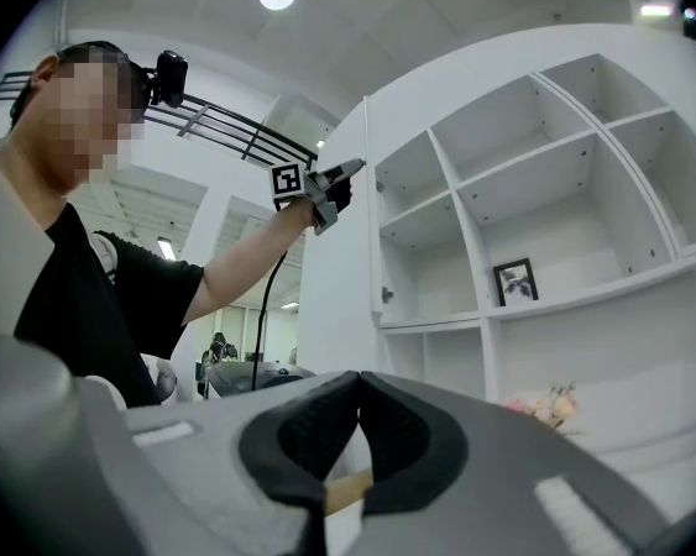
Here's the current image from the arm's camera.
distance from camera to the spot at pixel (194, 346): 106.9 cm
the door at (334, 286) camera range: 126.5 cm
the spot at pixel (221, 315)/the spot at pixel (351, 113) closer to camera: the spot at pixel (351, 113)
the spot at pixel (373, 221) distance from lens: 61.9 cm
